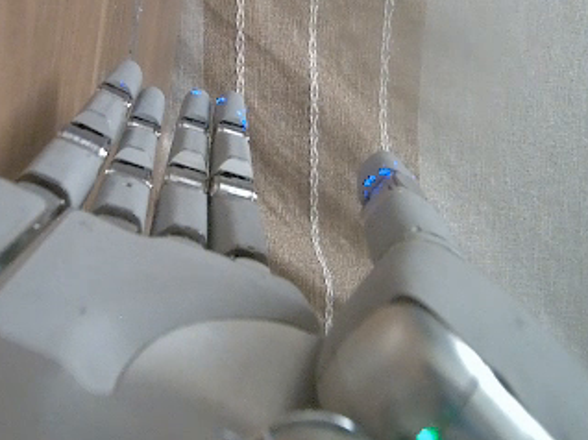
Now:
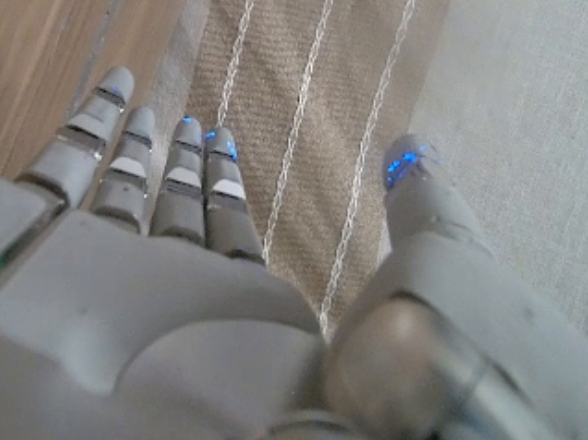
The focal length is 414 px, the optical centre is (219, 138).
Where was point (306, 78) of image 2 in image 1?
[311, 54]
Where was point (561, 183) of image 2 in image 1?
[578, 80]
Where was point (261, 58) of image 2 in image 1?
[265, 49]
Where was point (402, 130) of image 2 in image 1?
[415, 75]
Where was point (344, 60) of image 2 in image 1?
[344, 25]
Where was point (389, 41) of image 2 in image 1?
out of view
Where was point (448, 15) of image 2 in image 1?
out of view
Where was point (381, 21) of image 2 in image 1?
out of view
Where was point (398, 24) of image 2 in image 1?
out of view
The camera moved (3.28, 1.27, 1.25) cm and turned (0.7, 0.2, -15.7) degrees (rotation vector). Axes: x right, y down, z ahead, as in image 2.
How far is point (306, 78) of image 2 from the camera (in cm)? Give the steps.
Same point in image 1: (311, 54)
Lens distortion: small, but non-square pixels can throw off triangulation
Estimated depth ~ 58.5 cm
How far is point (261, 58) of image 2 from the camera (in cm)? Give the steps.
Same point in image 1: (265, 49)
Lens distortion: small, but non-square pixels can throw off triangulation
Estimated depth ~ 58.2 cm
